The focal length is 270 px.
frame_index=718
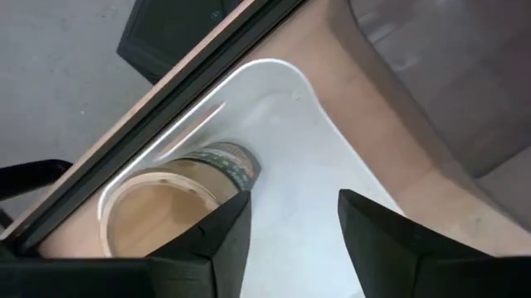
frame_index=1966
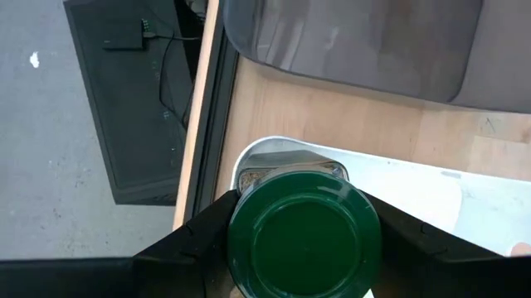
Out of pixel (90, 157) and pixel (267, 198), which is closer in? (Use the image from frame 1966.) pixel (267, 198)
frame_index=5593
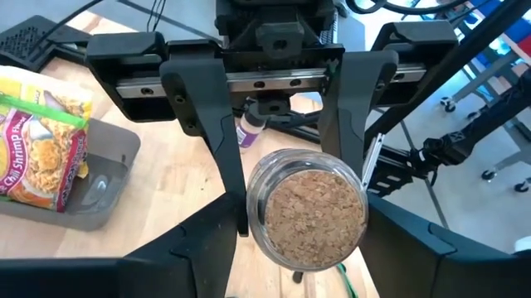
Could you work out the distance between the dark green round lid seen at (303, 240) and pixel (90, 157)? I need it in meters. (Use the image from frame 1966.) Just about 1.208 m.
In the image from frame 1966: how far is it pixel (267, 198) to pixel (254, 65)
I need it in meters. approx 0.168 m
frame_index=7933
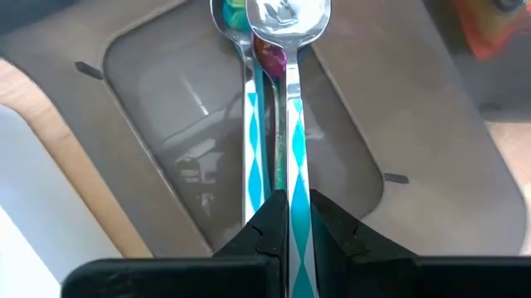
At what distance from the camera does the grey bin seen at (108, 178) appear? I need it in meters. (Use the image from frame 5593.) Its depth is about 0.428 m.
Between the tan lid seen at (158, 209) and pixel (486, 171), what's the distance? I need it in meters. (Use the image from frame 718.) roughly 0.230 m
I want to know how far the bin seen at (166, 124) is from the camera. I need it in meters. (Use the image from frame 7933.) The bin seen at (166, 124) sits about 0.162 m away.
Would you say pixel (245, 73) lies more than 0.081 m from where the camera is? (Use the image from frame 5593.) yes
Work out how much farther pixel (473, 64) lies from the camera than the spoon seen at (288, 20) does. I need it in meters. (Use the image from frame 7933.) Pixel (473, 64) sits 0.072 m further back.
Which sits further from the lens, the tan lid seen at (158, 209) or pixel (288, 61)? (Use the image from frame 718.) Pixel (288, 61) sits farther back.
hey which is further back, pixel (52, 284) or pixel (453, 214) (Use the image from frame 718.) Probably pixel (453, 214).
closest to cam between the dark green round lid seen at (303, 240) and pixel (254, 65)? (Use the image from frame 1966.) The dark green round lid seen at (303, 240) is in front.
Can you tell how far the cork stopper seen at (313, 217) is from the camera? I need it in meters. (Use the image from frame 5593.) I'd estimate 0.081 m.
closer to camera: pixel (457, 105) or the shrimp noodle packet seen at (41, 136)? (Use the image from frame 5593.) I'd say the shrimp noodle packet seen at (41, 136).
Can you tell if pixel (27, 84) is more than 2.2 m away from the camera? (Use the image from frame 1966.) no
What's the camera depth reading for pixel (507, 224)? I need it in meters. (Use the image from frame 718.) 0.208 m from the camera.
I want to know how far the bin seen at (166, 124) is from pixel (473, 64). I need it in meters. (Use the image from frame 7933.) roughly 0.207 m
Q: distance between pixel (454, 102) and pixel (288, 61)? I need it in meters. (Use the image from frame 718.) Around 0.126 m, point to point.
